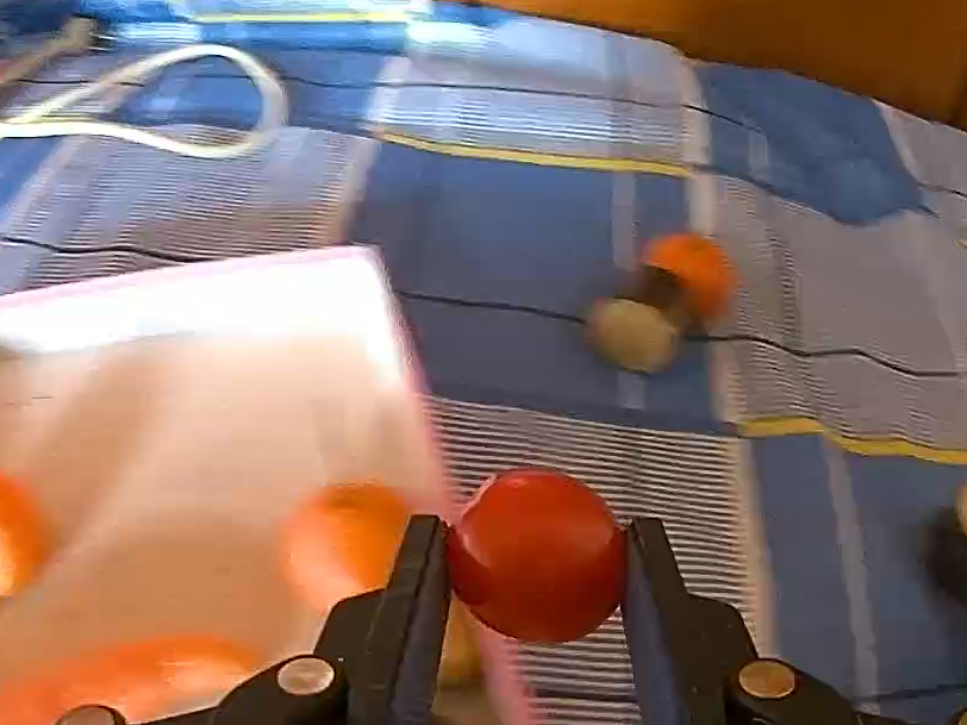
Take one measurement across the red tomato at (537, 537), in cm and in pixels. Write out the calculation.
Physical size ≈ 2.9 cm
Edge pixels: (537, 470), (537, 641)
Size in the image = 641 − 470 = 171 px
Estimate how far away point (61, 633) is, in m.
0.174
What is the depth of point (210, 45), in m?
0.419
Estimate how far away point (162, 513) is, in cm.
21.0
